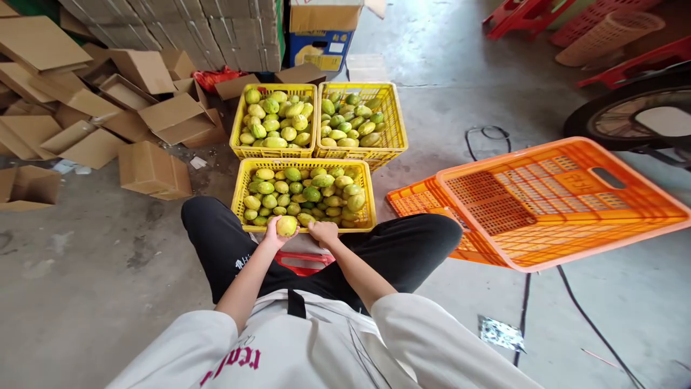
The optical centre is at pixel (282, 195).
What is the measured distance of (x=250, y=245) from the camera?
42.9 cm

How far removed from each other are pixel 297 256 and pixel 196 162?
852 millimetres

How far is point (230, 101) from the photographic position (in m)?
1.013

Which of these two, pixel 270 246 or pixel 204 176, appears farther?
pixel 204 176

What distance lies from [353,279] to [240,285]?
0.230 meters

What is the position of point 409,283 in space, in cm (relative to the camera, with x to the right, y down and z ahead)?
(25.8, 23.9, 34.2)

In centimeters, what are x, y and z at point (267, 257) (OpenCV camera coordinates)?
(-3.5, 19.7, 40.0)

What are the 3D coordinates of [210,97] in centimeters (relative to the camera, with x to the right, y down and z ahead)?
(-46.3, -83.4, 108.2)

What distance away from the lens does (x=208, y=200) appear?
0.434m

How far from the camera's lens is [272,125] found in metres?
0.707

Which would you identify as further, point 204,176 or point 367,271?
point 204,176

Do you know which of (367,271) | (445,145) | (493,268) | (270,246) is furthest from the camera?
(445,145)

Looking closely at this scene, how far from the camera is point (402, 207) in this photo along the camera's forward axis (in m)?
0.753

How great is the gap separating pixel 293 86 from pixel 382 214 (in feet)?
3.007

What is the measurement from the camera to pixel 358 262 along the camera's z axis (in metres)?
0.361

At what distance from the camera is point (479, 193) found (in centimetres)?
84.3

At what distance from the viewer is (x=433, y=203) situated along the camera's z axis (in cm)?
61.6

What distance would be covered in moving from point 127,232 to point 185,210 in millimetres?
800

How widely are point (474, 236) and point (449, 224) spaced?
0.954ft

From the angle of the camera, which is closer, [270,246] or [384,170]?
[270,246]

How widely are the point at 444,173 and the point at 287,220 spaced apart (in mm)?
555

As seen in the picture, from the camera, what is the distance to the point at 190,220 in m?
0.407

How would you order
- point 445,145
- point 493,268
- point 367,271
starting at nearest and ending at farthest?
point 367,271 < point 493,268 < point 445,145
